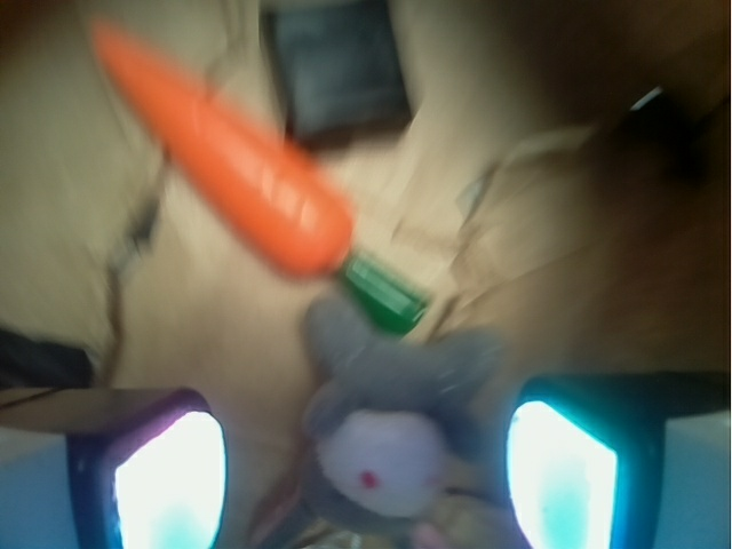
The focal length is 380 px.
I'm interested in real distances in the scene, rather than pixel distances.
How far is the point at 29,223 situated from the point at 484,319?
0.165 metres

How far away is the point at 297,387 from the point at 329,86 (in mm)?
101

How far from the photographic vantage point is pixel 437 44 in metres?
0.141

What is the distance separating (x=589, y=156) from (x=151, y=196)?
0.165 meters

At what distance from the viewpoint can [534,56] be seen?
144 millimetres

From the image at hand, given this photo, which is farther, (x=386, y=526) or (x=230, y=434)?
(x=230, y=434)

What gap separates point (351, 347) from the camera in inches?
4.41

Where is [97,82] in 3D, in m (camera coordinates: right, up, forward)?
(-0.086, 0.068, 0.121)

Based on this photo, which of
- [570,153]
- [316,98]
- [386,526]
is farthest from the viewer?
[570,153]

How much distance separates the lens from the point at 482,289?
14.1 centimetres

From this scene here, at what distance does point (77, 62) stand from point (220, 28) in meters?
0.051

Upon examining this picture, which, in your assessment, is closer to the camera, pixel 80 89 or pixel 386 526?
pixel 386 526

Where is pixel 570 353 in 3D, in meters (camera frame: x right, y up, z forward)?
(0.086, -0.029, 0.143)

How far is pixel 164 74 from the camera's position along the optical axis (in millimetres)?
113

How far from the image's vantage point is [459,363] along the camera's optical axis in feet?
0.357

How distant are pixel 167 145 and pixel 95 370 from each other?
79 mm

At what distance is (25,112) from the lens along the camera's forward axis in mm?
118

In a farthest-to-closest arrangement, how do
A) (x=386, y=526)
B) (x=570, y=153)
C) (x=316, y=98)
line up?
1. (x=570, y=153)
2. (x=316, y=98)
3. (x=386, y=526)

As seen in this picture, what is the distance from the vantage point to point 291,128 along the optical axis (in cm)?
12.0

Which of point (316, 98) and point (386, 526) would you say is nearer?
point (386, 526)

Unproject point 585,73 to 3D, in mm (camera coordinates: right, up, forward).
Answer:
(96, 84, 144)

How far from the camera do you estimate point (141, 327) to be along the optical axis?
0.413ft

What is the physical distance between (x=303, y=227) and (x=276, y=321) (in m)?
0.038
